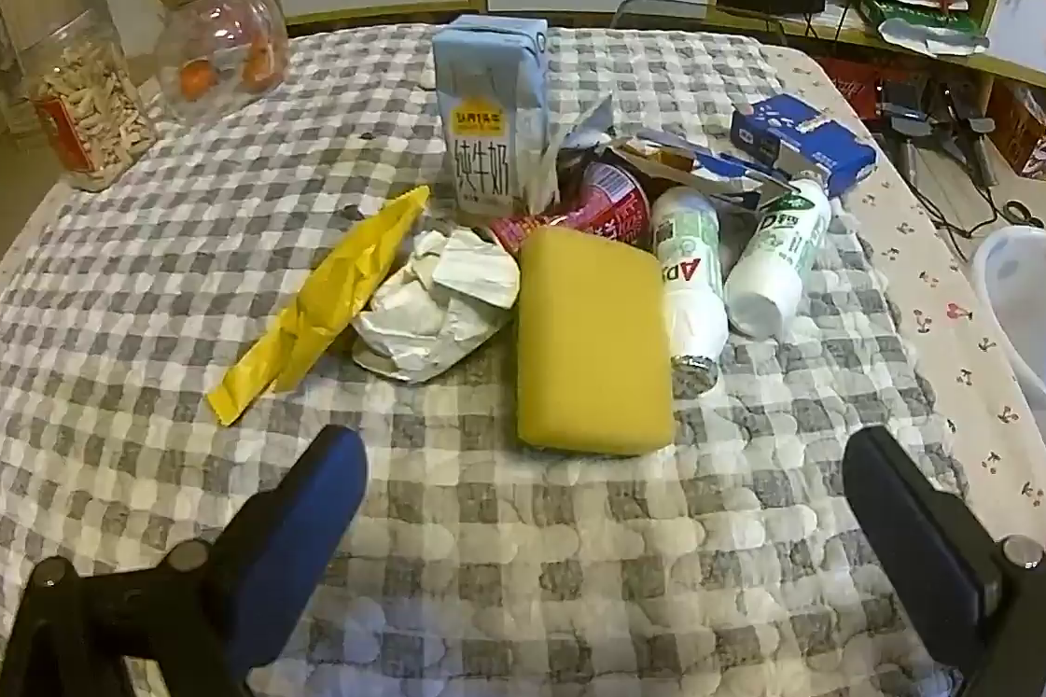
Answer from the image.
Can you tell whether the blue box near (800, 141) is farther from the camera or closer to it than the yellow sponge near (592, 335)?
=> farther
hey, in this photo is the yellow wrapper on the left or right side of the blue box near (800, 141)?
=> left
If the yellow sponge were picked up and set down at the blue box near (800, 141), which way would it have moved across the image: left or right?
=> right
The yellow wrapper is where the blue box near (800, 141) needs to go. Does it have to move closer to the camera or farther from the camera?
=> closer
